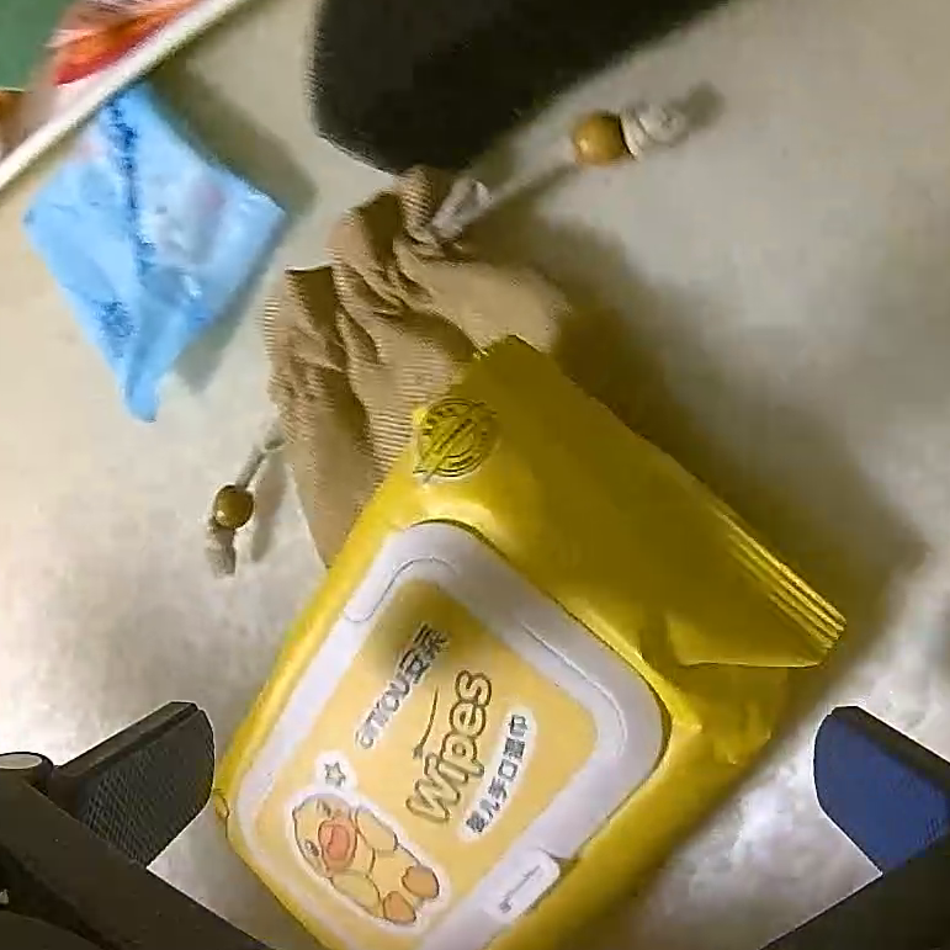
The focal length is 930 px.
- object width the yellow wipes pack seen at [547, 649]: 3.3 in.
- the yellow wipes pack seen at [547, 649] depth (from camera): 6.2 in.
